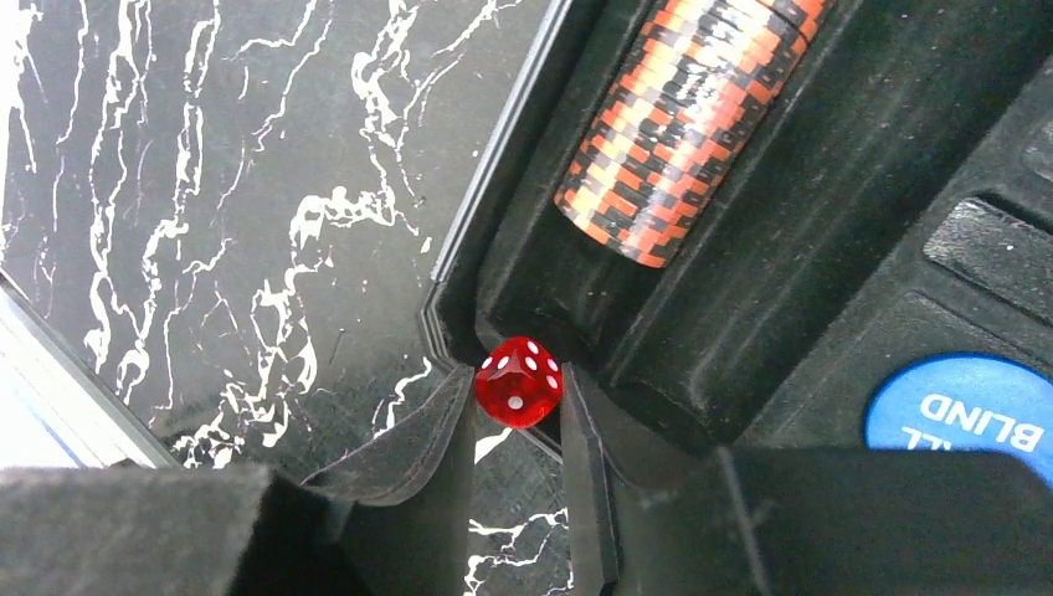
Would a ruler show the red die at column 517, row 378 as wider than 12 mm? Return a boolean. True
